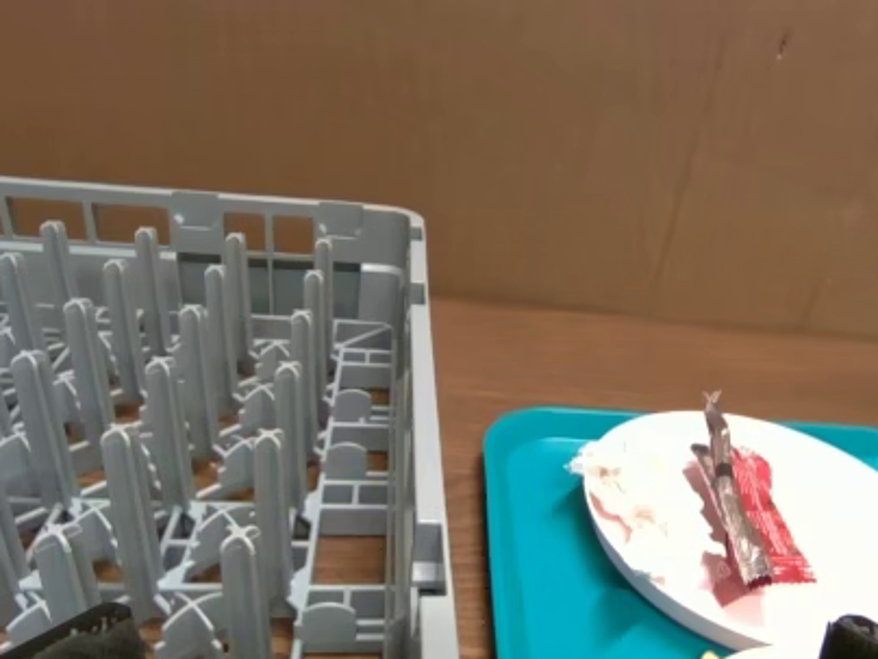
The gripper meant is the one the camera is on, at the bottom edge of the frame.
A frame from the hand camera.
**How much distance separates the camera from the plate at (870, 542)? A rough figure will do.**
Estimated at 370mm.

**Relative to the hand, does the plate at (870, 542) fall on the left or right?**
Right.

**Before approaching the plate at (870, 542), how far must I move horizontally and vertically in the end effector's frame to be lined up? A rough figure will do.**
The gripper should go 203mm to the right and 161mm down.

